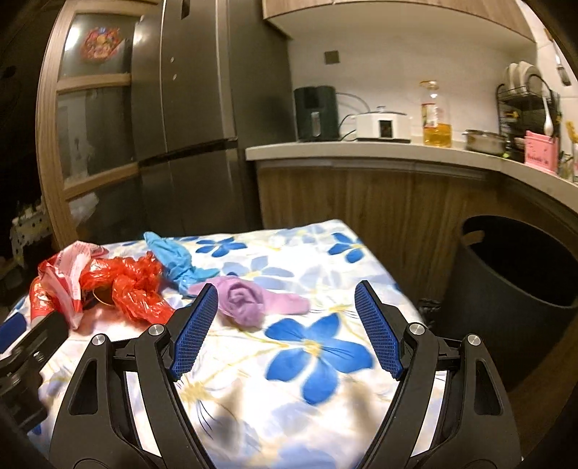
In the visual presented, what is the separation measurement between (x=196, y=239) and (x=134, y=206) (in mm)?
1038

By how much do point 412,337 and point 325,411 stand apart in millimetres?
104

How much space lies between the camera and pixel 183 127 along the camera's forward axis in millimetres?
774

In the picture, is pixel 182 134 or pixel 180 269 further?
pixel 182 134

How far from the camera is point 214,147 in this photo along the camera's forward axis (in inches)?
29.88

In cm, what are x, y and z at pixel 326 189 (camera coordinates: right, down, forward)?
(14.8, -14.8, 79.1)

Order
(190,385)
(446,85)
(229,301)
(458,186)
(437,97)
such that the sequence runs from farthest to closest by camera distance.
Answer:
(446,85) > (437,97) > (458,186) > (229,301) > (190,385)

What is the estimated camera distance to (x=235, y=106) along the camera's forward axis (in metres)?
0.742

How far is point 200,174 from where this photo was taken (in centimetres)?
83.6

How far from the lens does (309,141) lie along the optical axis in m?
1.011

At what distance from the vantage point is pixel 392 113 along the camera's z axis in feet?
2.544

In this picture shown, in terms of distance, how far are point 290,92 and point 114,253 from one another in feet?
4.041

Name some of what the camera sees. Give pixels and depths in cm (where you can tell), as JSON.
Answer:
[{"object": "counter", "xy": [361, 152], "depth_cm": 67.3}, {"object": "purple glove", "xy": [249, 301], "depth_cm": 19.2}, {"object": "dark bin", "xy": [513, 285]}]

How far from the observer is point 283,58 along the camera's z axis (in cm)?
101.4

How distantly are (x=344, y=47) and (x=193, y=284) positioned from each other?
55.67 inches

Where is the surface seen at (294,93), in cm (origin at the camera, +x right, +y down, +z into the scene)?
(4.5, -70.7, 98.4)

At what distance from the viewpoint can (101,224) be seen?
92.7cm

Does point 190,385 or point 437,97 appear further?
point 437,97
